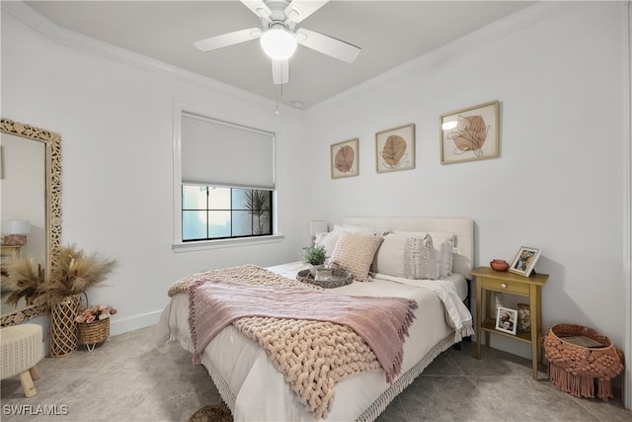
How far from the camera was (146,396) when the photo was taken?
1.73 meters

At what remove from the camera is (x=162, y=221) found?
9.61 ft

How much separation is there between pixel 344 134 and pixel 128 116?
8.01 feet

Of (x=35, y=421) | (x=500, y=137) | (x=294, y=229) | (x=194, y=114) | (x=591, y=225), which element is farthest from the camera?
(x=294, y=229)

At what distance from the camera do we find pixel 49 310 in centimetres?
229

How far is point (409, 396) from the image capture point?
5.72 feet

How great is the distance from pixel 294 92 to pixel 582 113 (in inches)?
111

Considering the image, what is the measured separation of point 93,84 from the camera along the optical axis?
250 cm

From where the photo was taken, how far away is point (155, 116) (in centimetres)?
287

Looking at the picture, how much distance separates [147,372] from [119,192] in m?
1.67

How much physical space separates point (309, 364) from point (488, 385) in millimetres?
1543

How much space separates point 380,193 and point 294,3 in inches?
83.0

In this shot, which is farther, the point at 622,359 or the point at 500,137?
the point at 500,137

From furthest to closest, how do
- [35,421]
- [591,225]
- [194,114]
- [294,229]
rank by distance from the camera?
[294,229] > [194,114] > [591,225] > [35,421]

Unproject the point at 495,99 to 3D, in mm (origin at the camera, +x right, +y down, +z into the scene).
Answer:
(1549, -964, 2330)

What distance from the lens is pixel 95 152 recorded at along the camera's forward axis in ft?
8.27

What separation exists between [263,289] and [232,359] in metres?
0.59

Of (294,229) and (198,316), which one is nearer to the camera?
(198,316)

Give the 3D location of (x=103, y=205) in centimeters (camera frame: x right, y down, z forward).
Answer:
(-202, -6, 256)

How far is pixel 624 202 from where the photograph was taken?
1733 mm

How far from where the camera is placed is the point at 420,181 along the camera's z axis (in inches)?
112

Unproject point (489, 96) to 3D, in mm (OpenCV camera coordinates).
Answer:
(1518, -1003, 2361)

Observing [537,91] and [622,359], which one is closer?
[622,359]
